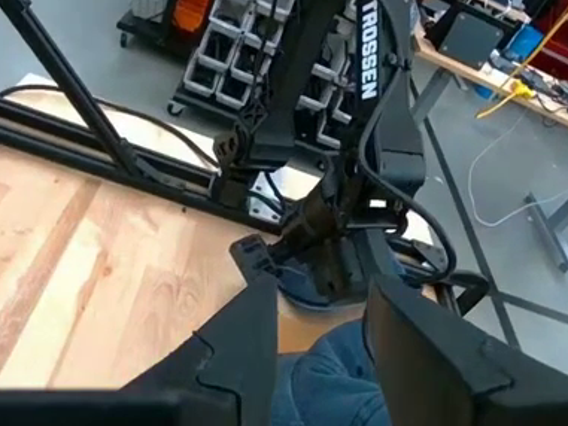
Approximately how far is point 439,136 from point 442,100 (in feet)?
2.549

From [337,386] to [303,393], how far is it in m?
0.033

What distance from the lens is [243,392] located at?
0.201 ft

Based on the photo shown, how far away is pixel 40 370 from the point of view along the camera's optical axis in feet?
1.488

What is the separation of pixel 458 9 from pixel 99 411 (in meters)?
2.422

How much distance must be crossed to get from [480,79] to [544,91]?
18.25 inches

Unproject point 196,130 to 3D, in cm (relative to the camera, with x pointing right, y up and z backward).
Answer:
(-43.3, 40.6, -234.9)

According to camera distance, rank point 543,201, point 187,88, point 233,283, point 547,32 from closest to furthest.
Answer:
1. point 233,283
2. point 187,88
3. point 543,201
4. point 547,32

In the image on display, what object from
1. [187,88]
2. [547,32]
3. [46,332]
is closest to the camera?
[46,332]

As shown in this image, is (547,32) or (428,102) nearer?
(428,102)

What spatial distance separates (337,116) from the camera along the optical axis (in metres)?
2.424

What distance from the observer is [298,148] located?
2496 mm

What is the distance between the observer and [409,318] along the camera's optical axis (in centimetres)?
8.1

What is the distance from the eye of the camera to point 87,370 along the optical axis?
471 mm

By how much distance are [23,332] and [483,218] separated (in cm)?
286.5

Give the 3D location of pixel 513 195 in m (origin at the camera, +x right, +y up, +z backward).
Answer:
(1.580, 0.119, -3.340)

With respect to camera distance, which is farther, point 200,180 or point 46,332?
point 200,180

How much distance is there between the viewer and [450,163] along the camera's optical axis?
3.351 metres

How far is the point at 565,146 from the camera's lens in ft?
15.064

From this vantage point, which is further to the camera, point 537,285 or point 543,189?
point 543,189

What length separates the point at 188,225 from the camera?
2.214ft

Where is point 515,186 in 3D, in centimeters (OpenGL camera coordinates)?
(165.8, 18.8, -348.2)

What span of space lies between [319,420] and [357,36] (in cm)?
34.9
